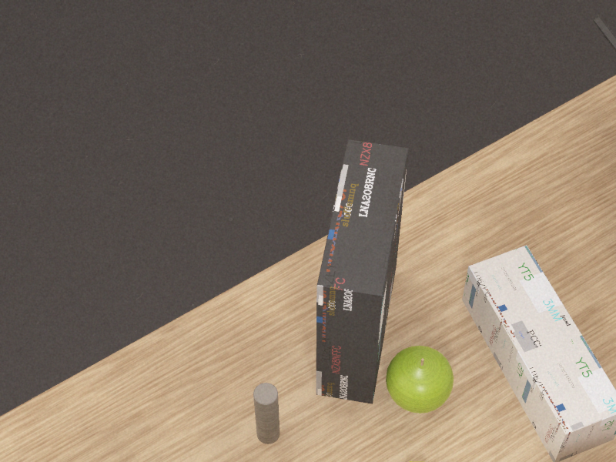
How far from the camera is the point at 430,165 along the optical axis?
2.283 metres

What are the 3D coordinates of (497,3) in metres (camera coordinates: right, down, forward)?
(0.388, -0.465, 2.517)

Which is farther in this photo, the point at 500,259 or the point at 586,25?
the point at 586,25

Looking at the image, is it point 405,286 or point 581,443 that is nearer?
point 581,443

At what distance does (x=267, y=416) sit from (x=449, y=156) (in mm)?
1212

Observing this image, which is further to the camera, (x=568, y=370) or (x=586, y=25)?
(x=586, y=25)

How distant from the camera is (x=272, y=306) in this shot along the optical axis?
4.282 feet

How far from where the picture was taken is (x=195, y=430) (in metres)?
1.224

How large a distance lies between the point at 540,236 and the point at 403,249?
0.498 feet

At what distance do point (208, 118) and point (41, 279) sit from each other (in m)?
0.452

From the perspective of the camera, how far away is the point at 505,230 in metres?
1.359

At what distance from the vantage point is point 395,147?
1.158 metres

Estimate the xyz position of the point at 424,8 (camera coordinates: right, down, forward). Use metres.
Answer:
(0.238, -0.454, 2.510)

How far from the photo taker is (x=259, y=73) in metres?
2.411

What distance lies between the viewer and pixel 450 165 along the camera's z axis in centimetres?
228.3

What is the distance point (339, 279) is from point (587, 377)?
28.0 centimetres

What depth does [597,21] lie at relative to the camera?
1289 mm
